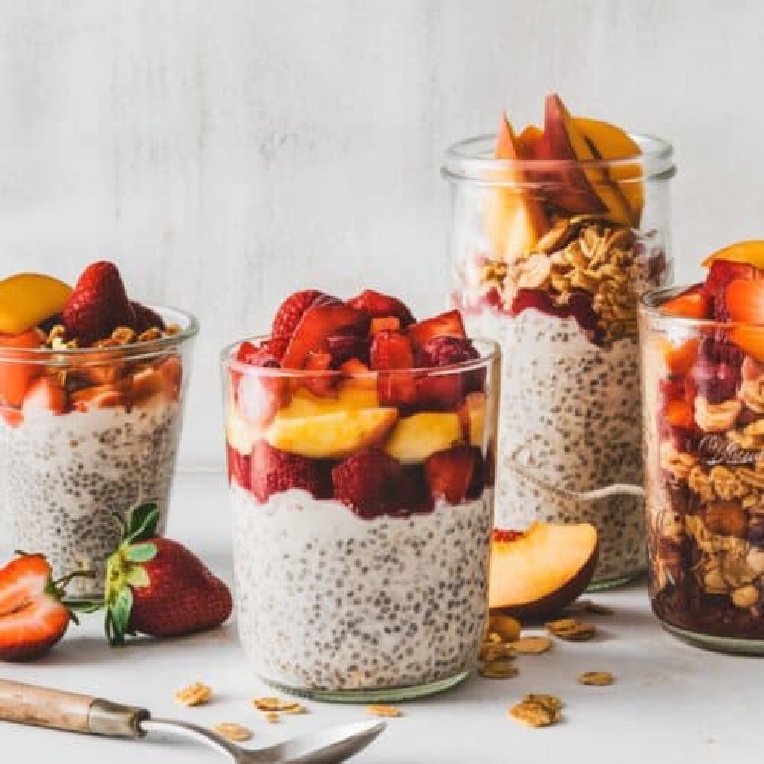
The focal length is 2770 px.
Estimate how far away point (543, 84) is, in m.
1.070
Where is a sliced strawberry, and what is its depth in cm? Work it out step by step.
Pixel: (323, 329)
Edge pixels: (281, 359), (355, 309)
Size in the image = sqrt((355 - 281)^2 + (359 - 309)^2) = 89 px
Real size ≈ 2.7 cm
Depth = focal length * real size / size in the image = 2770 * 2.7 / 89 = 84.0 cm
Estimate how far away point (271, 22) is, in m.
1.075
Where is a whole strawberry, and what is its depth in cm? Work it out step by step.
Pixel: (159, 585)
Edge pixels: (119, 546), (207, 628)
Size in the image = sqrt((207 - 119)^2 + (628 - 546)^2) = 120 px
Real size ≈ 3.8 cm
Depth = focal length * real size / size in the image = 2770 * 3.8 / 120 = 87.7 cm
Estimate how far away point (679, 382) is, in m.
0.860
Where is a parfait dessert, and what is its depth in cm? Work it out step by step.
Pixel: (563, 310)
Edge pixels: (549, 100), (599, 581)
Size in the image = sqrt((599 - 549)^2 + (581 - 100)^2) = 484 px
Real size ≈ 16.1 cm
Depth = focal length * real size / size in the image = 2770 * 16.1 / 484 = 92.1 cm
